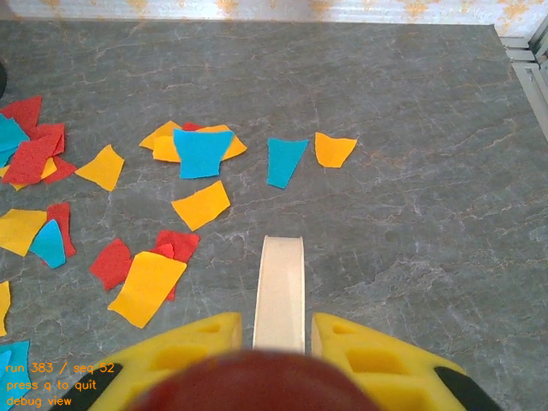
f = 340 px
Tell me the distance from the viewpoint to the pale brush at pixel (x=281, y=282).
0.161 m
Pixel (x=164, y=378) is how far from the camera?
0.061 m
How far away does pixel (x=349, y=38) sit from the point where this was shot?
0.498 m
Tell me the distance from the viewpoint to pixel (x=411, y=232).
0.336 m
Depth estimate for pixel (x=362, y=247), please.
0.329 m
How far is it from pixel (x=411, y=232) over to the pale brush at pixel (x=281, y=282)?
0.220 m
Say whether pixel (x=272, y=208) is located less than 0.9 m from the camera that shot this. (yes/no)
yes
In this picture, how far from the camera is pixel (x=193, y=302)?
0.305 m
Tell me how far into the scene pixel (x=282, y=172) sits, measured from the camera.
0.376 m
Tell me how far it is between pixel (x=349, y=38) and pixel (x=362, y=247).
0.337 m
